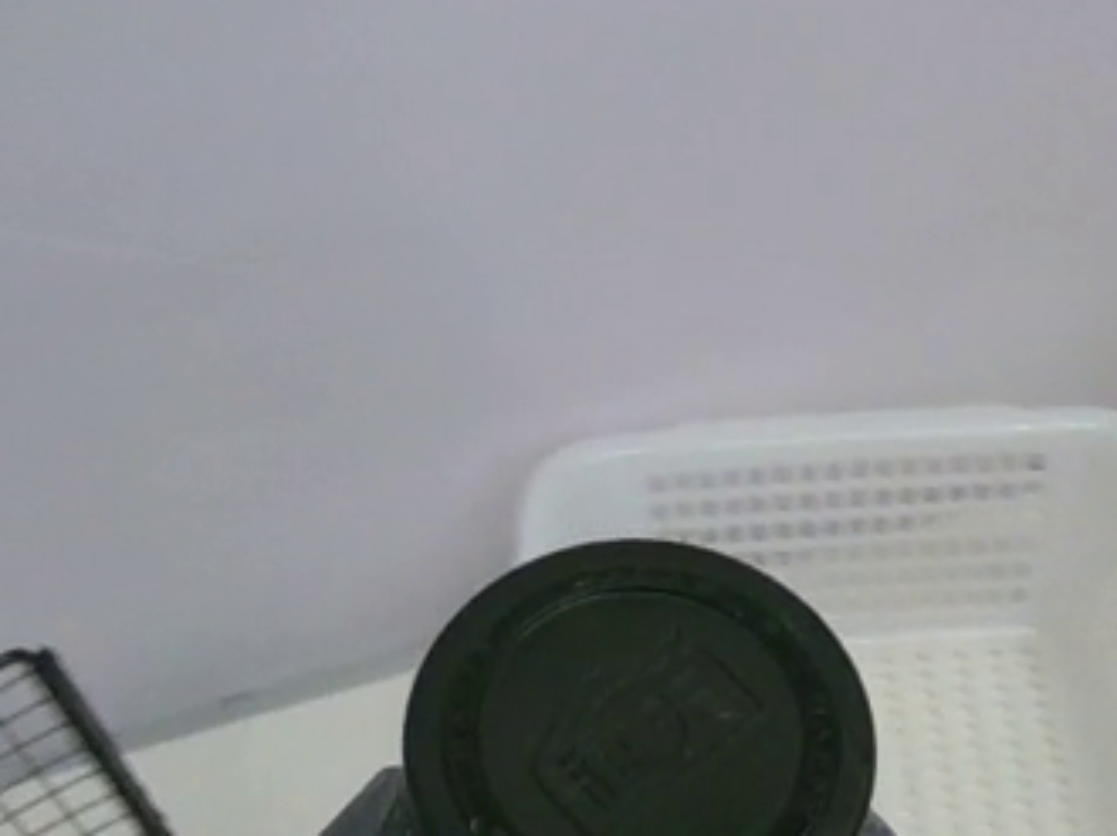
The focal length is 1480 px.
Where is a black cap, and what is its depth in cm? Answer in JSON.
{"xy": [641, 726], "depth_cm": 10.3}
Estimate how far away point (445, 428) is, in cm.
59.5
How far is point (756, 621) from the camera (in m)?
0.108
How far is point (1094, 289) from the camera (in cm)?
65.0
